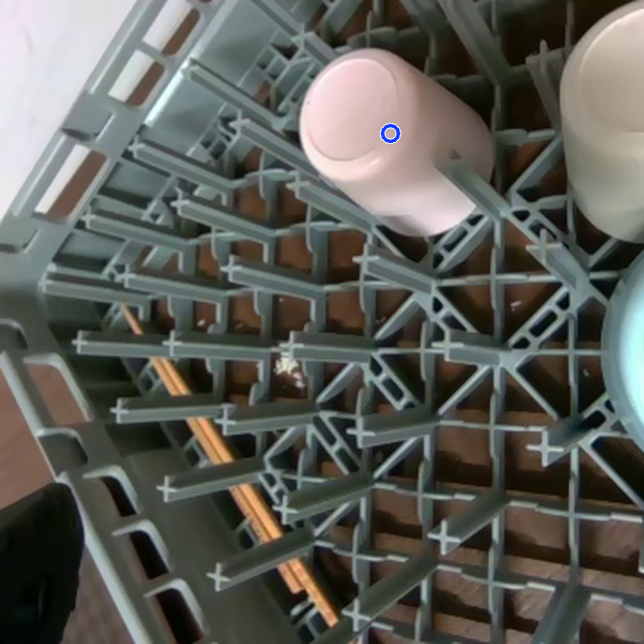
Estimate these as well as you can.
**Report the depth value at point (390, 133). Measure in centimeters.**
23.5 centimetres

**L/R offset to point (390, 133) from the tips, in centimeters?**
right: 1.3 centimetres

